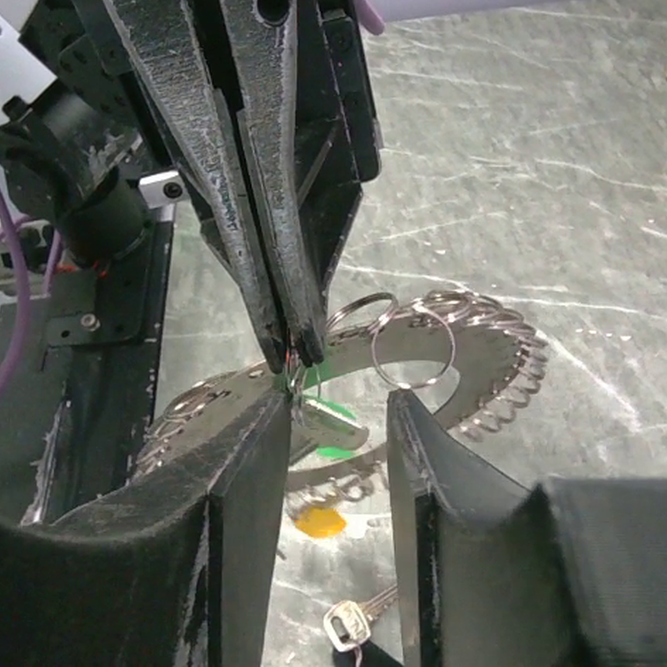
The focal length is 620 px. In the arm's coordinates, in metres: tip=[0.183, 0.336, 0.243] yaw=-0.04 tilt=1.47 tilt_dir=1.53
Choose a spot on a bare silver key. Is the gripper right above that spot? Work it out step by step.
Bare silver key: pixel (348, 618)
Where the gripper would land: (385, 591)
Error right in the picture ~ -0.021 m
Error up in the picture ~ -0.013 m
Picture right, in the arm's axes = (cos(yaw), sin(yaw)) = (cos(-0.04), sin(-0.04)) = (0.999, -0.040)
Picture up, in the arm's axes = (-sin(yaw), cos(yaw)) = (0.040, 0.999)
Move = error right * picture right + error up * picture up = -0.021 * (0.999, -0.040) + (-0.013) * (0.040, 0.999) = (-0.021, -0.012) m
Goal = tip + move = (0.183, 0.336) + (-0.021, -0.012) = (0.162, 0.324) m
Distance to move = sqrt((-0.021)**2 + (-0.012)**2) = 0.024 m
Lined up (within 0.02 m)? 0.024 >= 0.02, so no
